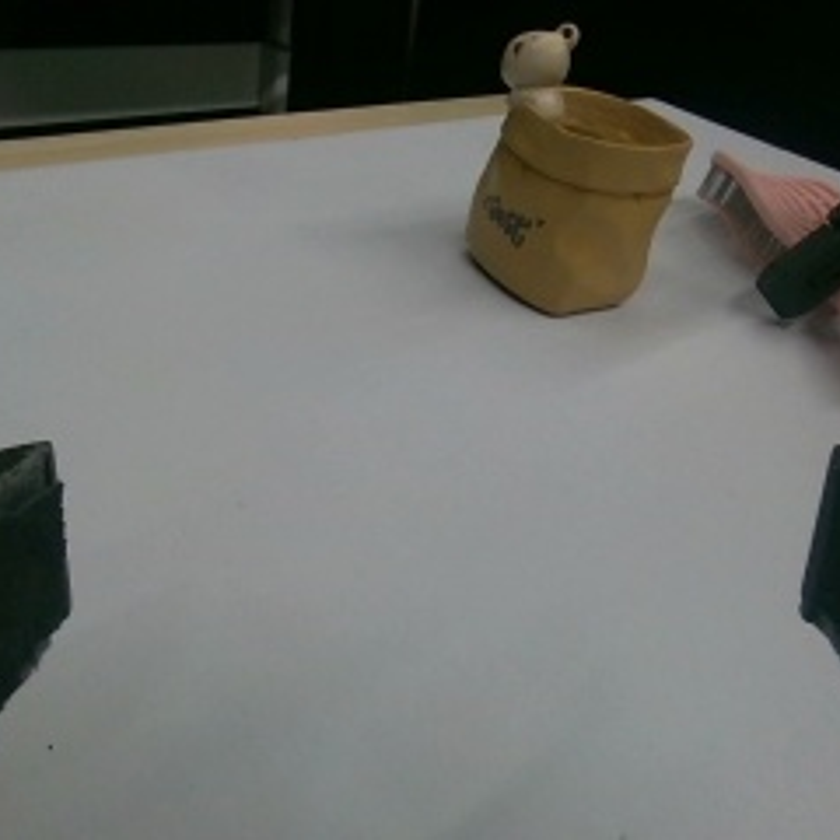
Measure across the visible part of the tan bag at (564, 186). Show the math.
Real size ≈ 10.3 cm
Edges: (522, 301), (601, 91)
Size in pixels = √((601 - 522)² + (301 - 91)²) = 224 px
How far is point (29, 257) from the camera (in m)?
0.312
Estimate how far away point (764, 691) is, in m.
0.197
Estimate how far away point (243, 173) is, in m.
0.411
